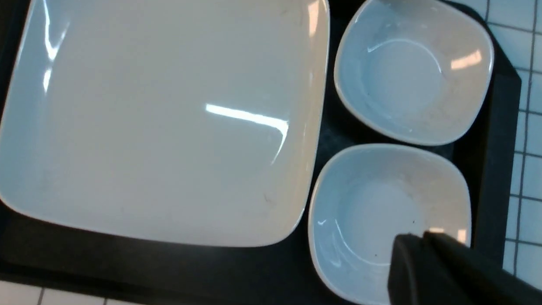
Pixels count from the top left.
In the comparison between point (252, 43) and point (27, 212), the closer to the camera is point (27, 212).
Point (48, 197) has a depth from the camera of 11.6 in.
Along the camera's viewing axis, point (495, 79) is 12.9 in out.
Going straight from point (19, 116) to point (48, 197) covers 2.5 in.
